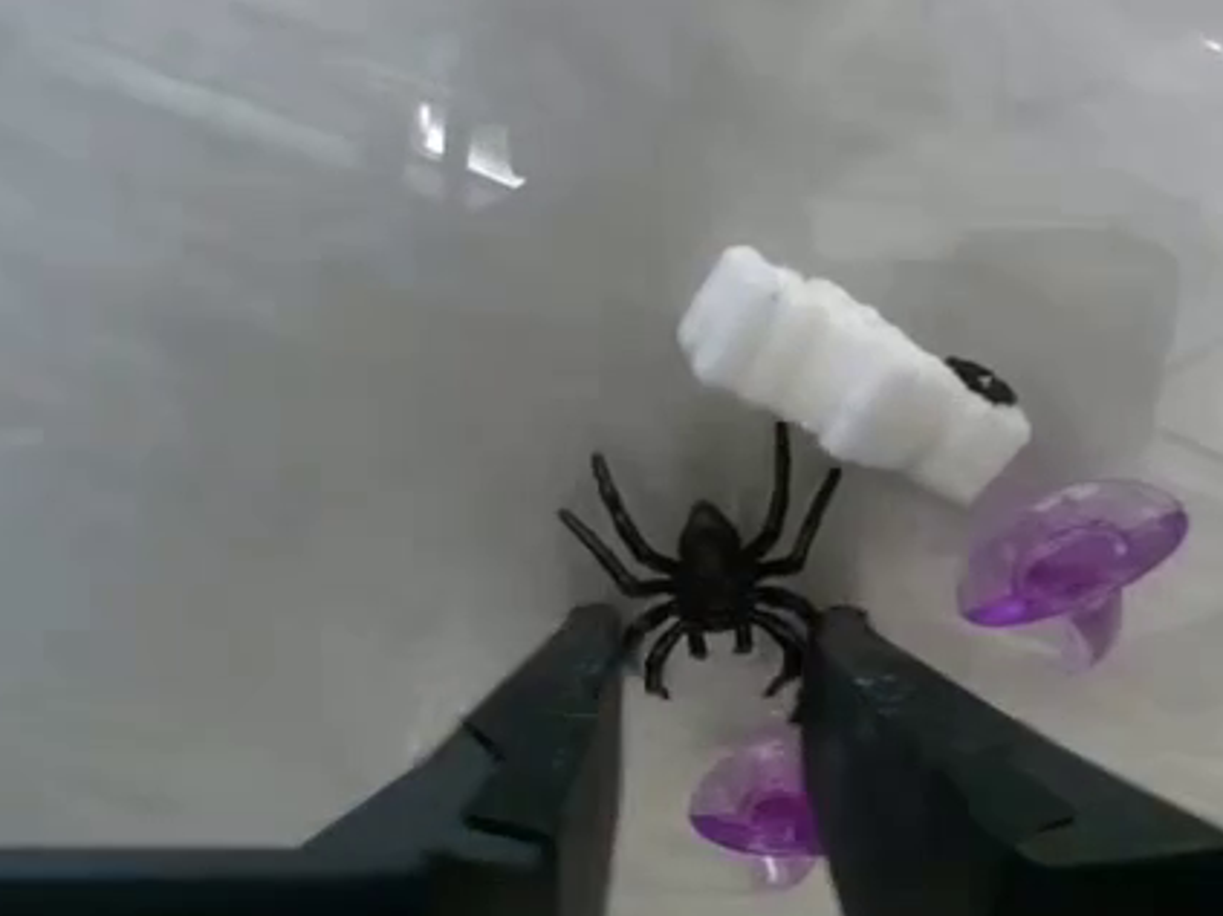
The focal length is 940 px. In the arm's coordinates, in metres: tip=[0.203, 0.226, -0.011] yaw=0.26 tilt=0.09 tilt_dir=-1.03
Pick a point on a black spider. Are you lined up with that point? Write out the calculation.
Black spider: at (706, 585)
Going straight down, the gripper lands at: (729, 657)
Offset right in the picture ≈ -0.003 m
Offset up in the picture ≈ 0.014 m
Picture right, in the arm's axes = (cos(yaw), sin(yaw)) = (cos(0.26), sin(0.26)) = (0.966, 0.257)
Picture up, in the arm's axes = (-sin(yaw), cos(yaw)) = (-0.257, 0.966)
Move = offset right × picture right + offset up × picture up = -0.003 × (0.966, 0.257) + 0.014 × (-0.257, 0.966) = (-0.006, 0.013) m
Target = tip + move = (0.203, 0.226) + (-0.006, 0.013) = (0.197, 0.239) m
Distance to move = √((-0.006)² + 0.013²) = 0.014 m
Lined up (within 0.02 m)? 0.014 < 0.02, so yes
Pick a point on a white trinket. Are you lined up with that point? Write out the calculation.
White trinket: at (857, 379)
Going straight down, the gripper lands at: (729, 657)
Offset right in the picture ≈ 0.007 m
Offset up in the picture ≈ 0.039 m
Picture right, in the arm's axes = (cos(yaw), sin(yaw)) = (cos(0.26), sin(0.26)) = (0.966, 0.257)
Picture up, in the arm's axes = (-sin(yaw), cos(yaw)) = (-0.257, 0.966)
Move = offset right × picture right + offset up × picture up = 0.007 × (0.966, 0.257) + 0.039 × (-0.257, 0.966) = (-0.003, 0.039) m
Target = tip + move = (0.203, 0.226) + (-0.003, 0.039) = (0.200, 0.265) m
Distance to move = √((-0.003)² + 0.039²) = 0.039 m
Lined up (within 0.02 m)? 0.039 ≥ 0.02, so no
